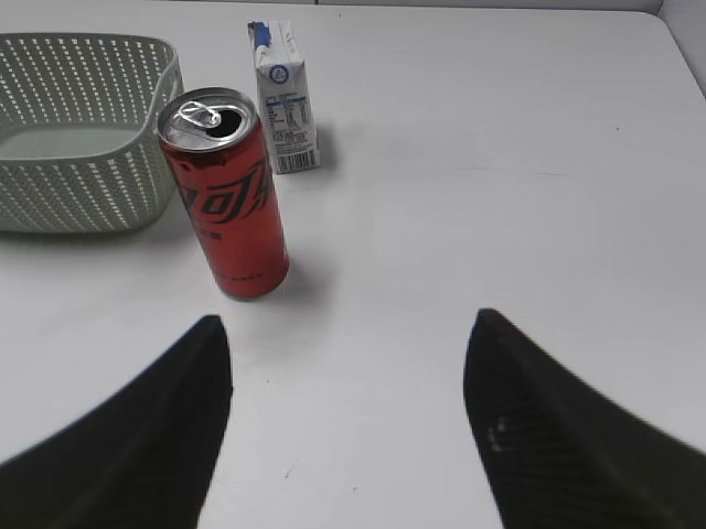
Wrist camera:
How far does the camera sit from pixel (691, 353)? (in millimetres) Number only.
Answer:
340
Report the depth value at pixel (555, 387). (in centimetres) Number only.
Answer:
8.7
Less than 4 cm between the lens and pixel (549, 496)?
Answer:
no
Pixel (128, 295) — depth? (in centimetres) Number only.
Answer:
38.9
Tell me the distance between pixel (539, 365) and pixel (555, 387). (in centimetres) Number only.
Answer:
0.8
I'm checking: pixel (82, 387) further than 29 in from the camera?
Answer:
no
